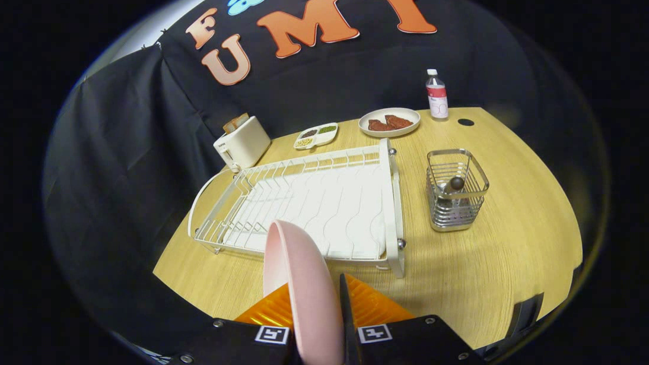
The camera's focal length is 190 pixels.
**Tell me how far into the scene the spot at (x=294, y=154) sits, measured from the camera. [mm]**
605 millimetres

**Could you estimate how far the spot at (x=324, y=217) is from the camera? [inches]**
13.0 inches

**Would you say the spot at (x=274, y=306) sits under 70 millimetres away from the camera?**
no

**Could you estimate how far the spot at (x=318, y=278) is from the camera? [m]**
0.097 metres

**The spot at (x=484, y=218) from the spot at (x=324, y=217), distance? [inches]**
10.6 inches

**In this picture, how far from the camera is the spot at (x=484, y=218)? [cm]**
21.5 centimetres

